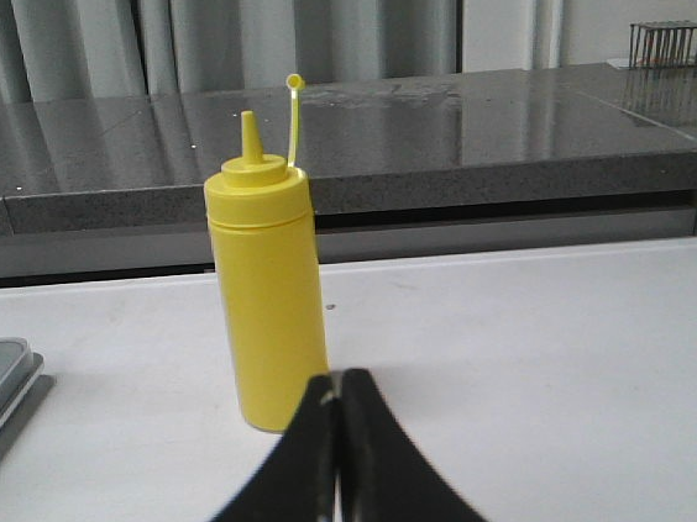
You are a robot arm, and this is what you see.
Find the difference in distance from the camera, the spot at (95, 75) versus the spot at (612, 459). Reply in plain English. 0.747 meters, approximately.
what depth is the spot at (430, 360) at
Reply in plain English. Roughly 0.458 meters.
Is it more than 0.2 meters from the camera to the spot at (307, 298)? Yes.
Which object has the greater depth, the spot at (297, 400) or the spot at (176, 263)? Reply in plain English. The spot at (176, 263) sits farther back.
Report the depth value at the spot at (94, 405). Reply in plain English. Approximately 0.433 meters.
Next, the distance between the spot at (307, 298) and the spot at (430, 360). Reply in plain English. Looks like 0.137 meters.
